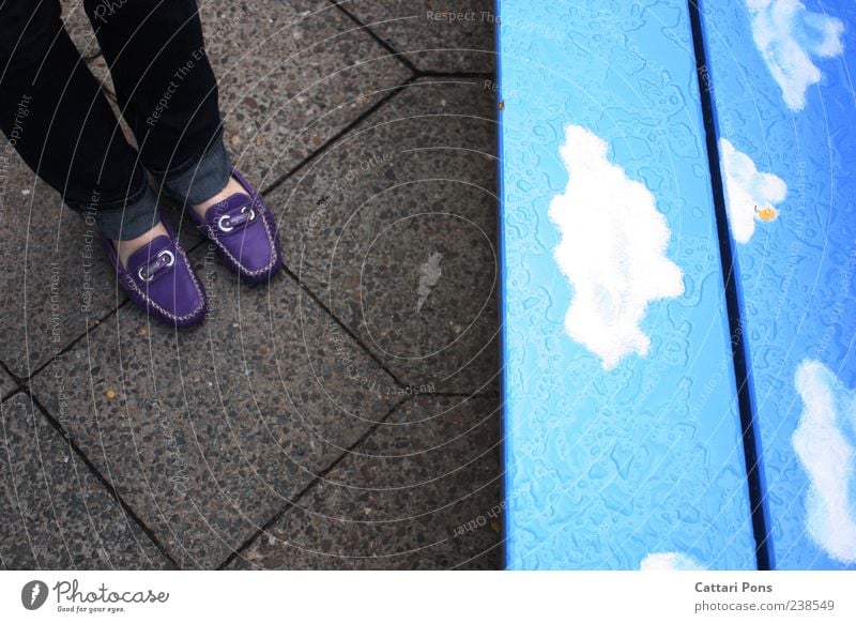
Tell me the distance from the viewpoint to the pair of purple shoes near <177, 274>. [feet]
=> 5.2 feet.
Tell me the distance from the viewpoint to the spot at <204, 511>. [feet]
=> 5.0 feet.
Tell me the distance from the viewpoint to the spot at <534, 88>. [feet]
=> 5.3 feet.
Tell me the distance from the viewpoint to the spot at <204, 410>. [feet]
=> 5.2 feet.
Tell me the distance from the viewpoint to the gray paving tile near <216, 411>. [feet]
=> 5.2 feet.
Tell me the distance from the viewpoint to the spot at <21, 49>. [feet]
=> 4.4 feet.
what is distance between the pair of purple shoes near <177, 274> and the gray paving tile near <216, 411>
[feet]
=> 0.6 feet.
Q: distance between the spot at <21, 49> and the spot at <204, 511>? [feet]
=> 1.8 feet.
